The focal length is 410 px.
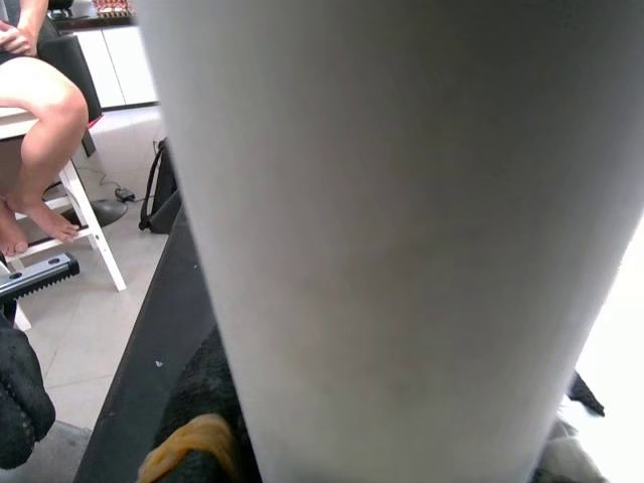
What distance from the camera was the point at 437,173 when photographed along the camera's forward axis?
4.1cm

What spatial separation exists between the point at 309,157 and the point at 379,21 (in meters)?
0.014

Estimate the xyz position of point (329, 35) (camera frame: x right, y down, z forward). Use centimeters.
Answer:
(0.1, -1.9, 3.9)

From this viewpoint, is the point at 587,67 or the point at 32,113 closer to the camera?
the point at 587,67

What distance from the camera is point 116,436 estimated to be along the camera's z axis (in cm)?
23.9

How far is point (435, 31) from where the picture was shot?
3.7 centimetres

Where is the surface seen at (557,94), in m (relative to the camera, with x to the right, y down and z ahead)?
(0.023, -0.014, 0.039)

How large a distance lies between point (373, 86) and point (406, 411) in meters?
0.043

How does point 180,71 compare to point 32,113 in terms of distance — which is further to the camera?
point 32,113

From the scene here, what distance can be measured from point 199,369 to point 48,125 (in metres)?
1.050

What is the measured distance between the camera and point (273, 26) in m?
0.040

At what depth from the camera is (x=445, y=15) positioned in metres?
0.037

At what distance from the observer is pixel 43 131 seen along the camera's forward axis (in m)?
0.899

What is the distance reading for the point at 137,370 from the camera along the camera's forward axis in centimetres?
27.5

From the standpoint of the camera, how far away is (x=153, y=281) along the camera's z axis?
35.1 centimetres

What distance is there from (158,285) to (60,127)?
2.537 feet

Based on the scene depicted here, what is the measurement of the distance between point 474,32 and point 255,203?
0.093 feet

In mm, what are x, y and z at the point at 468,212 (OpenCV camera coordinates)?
(15, -3, 43)

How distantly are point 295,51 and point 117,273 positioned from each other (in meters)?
1.202

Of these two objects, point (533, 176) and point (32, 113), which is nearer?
point (533, 176)

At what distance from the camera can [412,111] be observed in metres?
0.039
